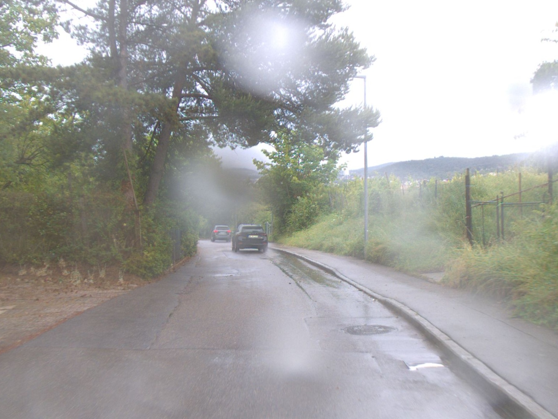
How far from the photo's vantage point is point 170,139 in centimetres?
1849

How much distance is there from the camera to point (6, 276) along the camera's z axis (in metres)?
14.6

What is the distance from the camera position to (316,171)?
1787 inches

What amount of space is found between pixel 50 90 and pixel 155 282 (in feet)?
16.1

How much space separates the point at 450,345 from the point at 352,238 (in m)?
20.8

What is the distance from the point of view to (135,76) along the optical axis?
1789cm

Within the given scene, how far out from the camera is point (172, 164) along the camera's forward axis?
19.5 meters

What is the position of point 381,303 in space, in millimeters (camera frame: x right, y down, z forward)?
(1842, 1610, 11155)

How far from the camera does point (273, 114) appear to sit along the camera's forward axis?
1882 cm

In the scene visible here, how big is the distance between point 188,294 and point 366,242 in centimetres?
896

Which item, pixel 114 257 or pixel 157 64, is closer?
pixel 114 257

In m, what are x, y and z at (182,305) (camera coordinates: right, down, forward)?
(-1.72, 1.64, 11.28)

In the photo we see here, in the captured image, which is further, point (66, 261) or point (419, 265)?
point (419, 265)

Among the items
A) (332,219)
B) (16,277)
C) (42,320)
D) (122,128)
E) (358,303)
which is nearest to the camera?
(42,320)

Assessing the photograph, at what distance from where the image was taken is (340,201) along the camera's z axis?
39.6 meters

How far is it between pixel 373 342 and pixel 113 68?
1103 centimetres

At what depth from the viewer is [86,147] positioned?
14.8 metres

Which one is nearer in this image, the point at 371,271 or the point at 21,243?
the point at 21,243

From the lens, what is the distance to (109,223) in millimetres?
15163

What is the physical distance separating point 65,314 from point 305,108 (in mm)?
8776

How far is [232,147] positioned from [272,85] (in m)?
5.46

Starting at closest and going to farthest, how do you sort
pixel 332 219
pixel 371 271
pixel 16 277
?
pixel 16 277 < pixel 371 271 < pixel 332 219

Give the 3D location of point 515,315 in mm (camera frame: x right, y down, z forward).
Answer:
(3190, 1358, 8306)
